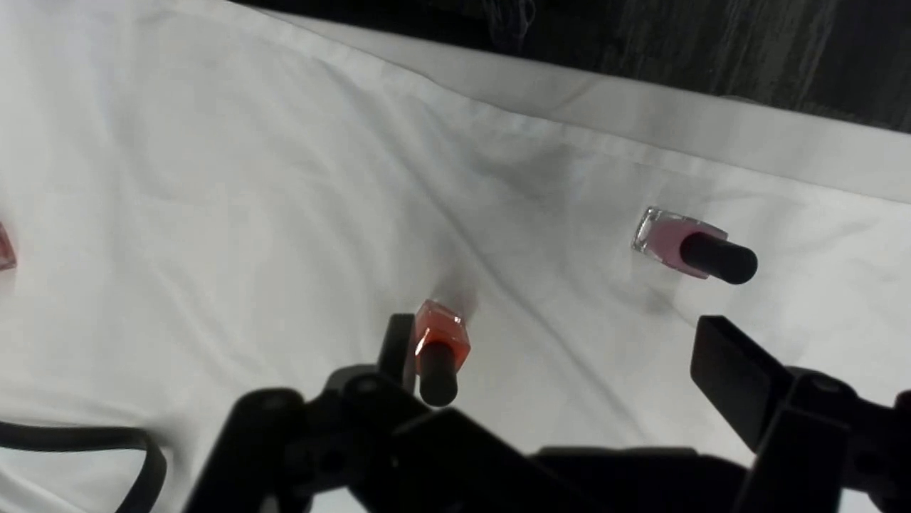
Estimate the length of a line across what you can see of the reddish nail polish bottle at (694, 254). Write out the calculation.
Physical size: about 2.7 cm
Endpoints: (687, 273), (707, 223)
Size in pixels = sqrt((707 - 687)^2 + (273 - 223)^2) = 54 px
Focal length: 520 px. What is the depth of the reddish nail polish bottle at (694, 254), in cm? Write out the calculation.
Distance from the camera = focal length * physical size / size in pixels = 520 * 2.7 / 54 = 26.0 cm
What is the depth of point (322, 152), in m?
0.284
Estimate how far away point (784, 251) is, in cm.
31.2
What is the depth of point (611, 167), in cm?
29.7
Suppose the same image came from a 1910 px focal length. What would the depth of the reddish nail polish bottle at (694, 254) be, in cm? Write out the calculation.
Distance from the camera = focal length * physical size / size in pixels = 1910 * 2.7 / 54 = 95.5 cm
